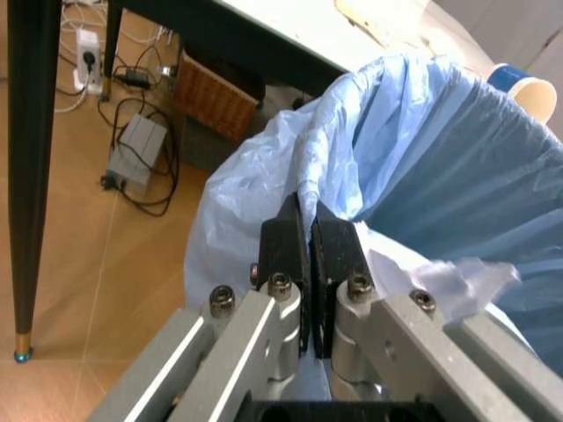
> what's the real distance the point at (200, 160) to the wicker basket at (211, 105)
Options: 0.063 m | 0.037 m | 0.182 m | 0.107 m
0.182 m
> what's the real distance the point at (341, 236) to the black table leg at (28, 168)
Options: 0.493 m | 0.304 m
0.493 m
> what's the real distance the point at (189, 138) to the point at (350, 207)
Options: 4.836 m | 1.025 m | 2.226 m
1.025 m
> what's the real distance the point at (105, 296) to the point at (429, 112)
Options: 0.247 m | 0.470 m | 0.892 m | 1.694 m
0.892 m
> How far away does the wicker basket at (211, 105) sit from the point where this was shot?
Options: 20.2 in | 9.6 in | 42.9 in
42.9 in
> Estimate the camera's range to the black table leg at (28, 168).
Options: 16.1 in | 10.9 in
16.1 in
